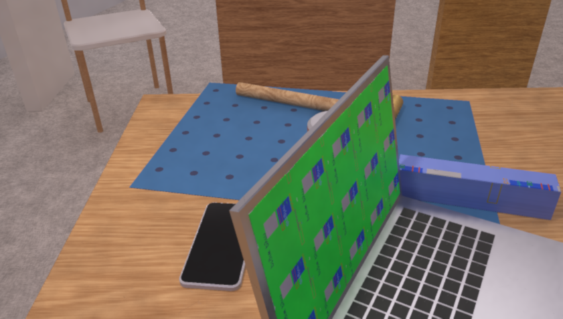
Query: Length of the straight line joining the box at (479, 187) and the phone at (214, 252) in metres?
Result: 0.341
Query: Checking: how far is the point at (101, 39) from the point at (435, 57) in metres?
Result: 1.683
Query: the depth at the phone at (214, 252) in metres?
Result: 0.573
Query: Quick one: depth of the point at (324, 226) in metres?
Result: 0.452
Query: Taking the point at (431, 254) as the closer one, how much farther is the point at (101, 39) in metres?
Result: 1.710
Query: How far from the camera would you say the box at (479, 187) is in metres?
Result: 0.621
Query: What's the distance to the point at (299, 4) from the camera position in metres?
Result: 1.762
